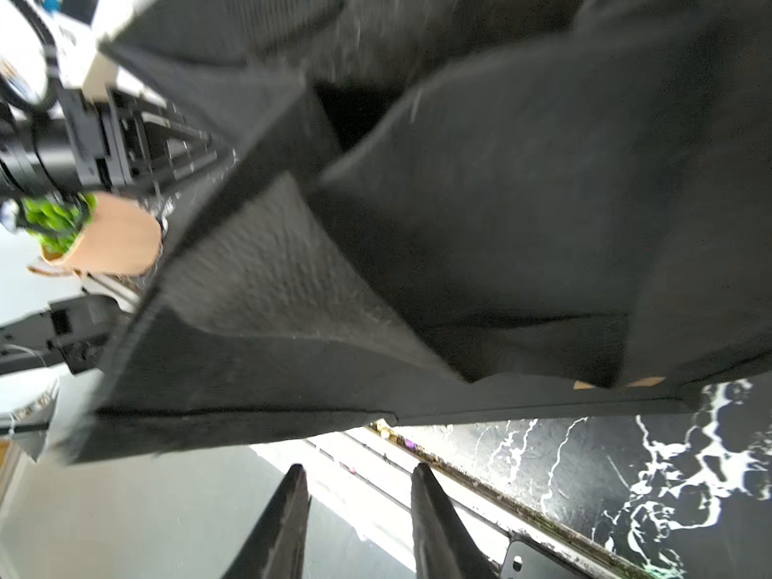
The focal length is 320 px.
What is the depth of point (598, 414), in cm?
27.5
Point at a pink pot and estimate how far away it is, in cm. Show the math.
Position in the image: (118, 244)
Opposite edges: (85, 226), (138, 273)
Size in the image = sqrt((138 - 85)**2 + (273 - 226)**2) = 71 px
True size ~ 11.2 cm
Depth = focal length * true size / size in the image = 320 * 11.2 / 71 = 50.5 cm
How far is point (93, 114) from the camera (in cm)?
22.4
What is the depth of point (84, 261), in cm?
48.8
